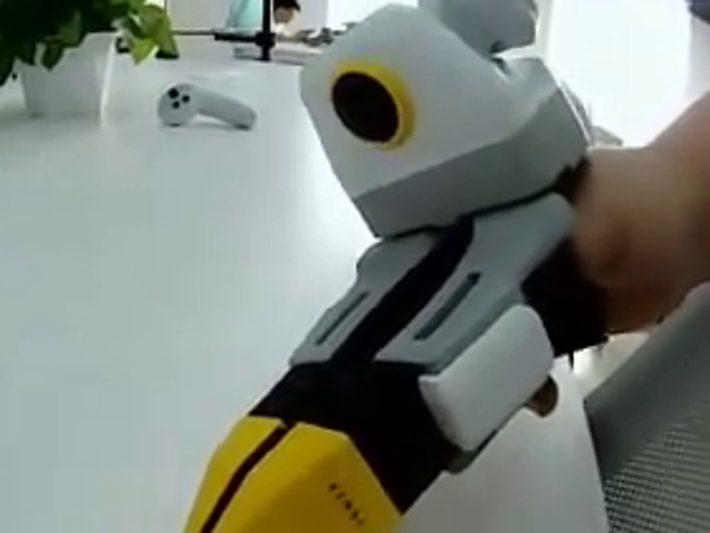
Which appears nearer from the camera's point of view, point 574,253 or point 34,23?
point 574,253

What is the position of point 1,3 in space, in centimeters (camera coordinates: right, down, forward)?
(-41.3, -38.6, 54.1)

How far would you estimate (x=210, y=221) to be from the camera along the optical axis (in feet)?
1.257

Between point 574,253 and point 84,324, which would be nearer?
point 574,253

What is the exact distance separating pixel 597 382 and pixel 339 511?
260mm

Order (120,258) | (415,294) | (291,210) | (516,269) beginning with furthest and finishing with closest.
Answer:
(291,210)
(120,258)
(415,294)
(516,269)

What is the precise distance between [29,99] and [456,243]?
75.3cm

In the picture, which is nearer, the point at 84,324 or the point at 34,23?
the point at 84,324

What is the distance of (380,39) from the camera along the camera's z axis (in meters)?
0.147

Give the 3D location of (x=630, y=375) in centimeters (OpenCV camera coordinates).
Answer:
(16.1, 4.8, 27.3)

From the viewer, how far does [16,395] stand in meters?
0.183

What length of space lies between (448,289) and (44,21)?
68.8 cm

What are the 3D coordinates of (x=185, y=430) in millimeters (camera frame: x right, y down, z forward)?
(-64, 63, 190)

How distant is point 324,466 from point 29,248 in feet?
0.952

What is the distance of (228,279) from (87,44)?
0.553 metres

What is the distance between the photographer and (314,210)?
0.440m

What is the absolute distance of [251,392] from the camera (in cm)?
21.9

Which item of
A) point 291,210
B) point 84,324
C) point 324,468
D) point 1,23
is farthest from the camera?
point 1,23

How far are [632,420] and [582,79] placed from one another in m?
5.218

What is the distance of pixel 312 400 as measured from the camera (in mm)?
131

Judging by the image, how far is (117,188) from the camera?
1.380 feet

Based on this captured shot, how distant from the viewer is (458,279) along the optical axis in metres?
0.140

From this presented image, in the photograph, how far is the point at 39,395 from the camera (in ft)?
0.613
